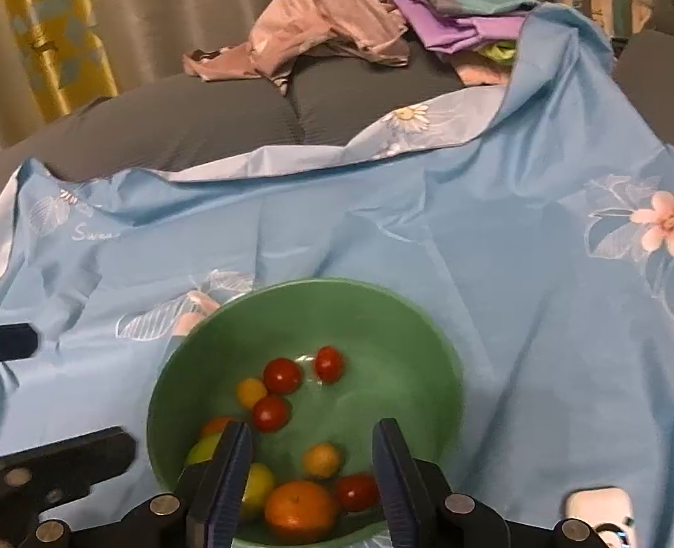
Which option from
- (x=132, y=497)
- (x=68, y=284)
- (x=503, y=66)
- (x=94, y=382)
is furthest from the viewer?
(x=503, y=66)

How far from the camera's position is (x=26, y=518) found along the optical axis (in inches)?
2.55

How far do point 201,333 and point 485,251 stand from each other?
1.075ft

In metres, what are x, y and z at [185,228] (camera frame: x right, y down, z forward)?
(-0.224, -0.072, 0.563)

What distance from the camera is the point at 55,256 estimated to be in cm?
54.4

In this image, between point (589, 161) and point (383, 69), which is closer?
point (589, 161)

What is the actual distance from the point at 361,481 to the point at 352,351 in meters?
0.113

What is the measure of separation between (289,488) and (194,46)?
1.034 metres

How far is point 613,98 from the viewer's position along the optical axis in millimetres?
458

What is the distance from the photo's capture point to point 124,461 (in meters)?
0.107

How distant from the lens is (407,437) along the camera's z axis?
0.887ft

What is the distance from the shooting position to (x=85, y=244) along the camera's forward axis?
0.575 m

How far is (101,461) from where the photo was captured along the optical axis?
9.8cm

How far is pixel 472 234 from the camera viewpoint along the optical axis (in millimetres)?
471

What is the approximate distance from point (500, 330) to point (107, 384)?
395 millimetres

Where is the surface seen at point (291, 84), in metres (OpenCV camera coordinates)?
(-0.069, -0.311, 0.595)

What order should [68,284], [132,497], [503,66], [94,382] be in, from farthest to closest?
[503,66], [68,284], [94,382], [132,497]

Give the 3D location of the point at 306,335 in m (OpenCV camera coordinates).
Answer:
(-0.025, 0.051, 0.327)

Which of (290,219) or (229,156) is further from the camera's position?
(229,156)

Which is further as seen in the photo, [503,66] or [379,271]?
[503,66]

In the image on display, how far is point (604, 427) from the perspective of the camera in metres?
0.261

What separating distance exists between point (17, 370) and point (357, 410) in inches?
16.28

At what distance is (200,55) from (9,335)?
67.8 cm
